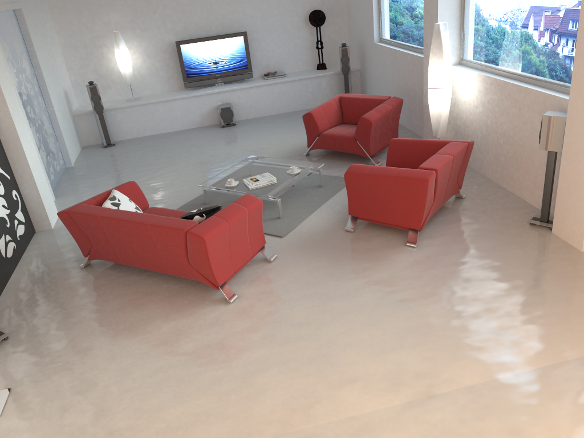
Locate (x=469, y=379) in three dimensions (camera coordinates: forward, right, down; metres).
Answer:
(3.32, 1.17, 1.05)

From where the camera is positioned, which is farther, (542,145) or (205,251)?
(542,145)

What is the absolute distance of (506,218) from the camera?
205 inches

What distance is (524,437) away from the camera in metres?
2.89

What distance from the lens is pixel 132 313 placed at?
174 inches

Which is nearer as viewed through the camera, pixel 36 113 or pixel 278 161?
pixel 278 161

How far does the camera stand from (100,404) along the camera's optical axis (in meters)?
3.50

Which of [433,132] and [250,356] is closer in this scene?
[250,356]

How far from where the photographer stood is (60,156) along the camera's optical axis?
8229 mm

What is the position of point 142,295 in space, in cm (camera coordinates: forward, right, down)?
(467, -138, 71)

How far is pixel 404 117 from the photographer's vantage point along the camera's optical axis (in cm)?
832

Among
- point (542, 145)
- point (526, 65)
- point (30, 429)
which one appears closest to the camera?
point (30, 429)

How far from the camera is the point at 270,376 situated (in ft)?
11.6

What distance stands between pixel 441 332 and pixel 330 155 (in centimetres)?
420

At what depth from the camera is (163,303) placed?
4.52 metres

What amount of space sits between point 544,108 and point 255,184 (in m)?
3.13

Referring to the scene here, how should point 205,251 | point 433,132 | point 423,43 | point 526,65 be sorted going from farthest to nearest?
1. point 423,43
2. point 433,132
3. point 526,65
4. point 205,251

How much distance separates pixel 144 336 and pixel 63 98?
621 cm

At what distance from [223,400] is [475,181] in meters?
4.14

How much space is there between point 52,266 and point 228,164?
3.09 metres

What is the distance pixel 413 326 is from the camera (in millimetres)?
3854

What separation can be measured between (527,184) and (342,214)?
6.56ft

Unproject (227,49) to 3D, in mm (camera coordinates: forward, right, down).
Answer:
(9688, -1229, -3239)
